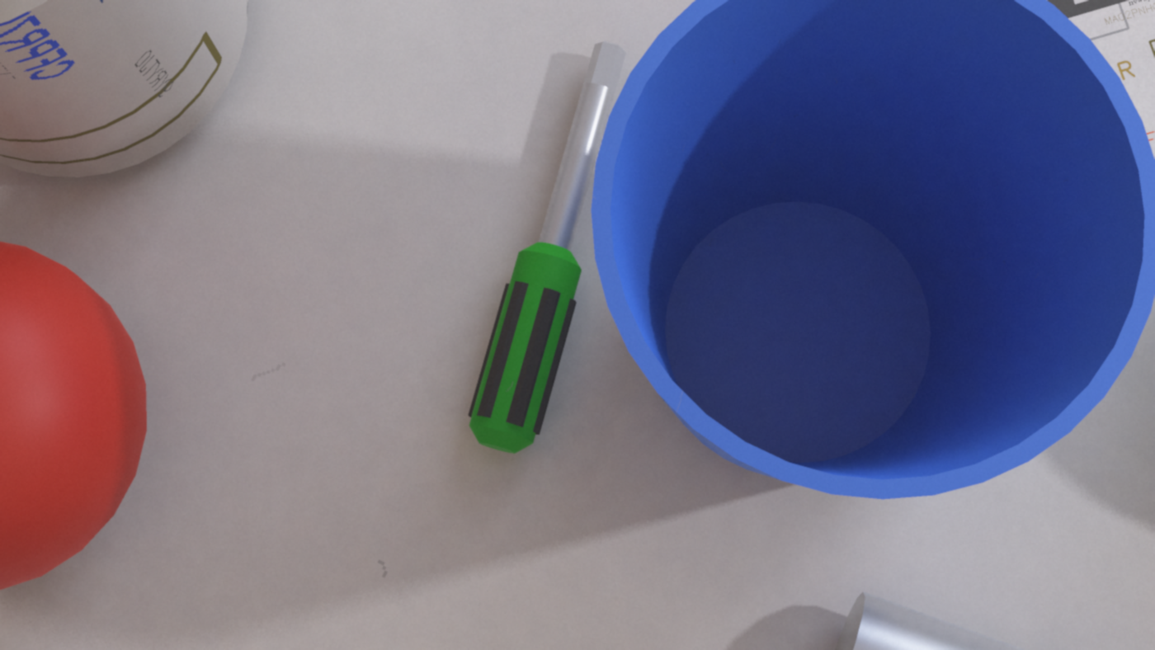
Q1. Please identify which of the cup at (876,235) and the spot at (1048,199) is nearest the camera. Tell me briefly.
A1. The spot at (1048,199).

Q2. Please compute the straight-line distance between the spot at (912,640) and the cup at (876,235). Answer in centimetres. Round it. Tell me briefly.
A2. Estimated: 9 centimeters.

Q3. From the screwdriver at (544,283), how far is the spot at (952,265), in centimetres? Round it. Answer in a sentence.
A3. The distance is about 8 centimeters.

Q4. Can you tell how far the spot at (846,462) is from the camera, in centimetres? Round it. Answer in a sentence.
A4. I'd say 37 centimeters.

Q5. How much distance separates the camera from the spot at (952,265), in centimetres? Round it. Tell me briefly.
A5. About 38 centimeters from the camera.

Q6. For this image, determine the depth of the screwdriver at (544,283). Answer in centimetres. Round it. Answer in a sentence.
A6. It's roughly 39 centimeters from the lens.

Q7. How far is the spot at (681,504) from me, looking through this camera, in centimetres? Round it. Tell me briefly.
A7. About 39 centimeters from the camera.

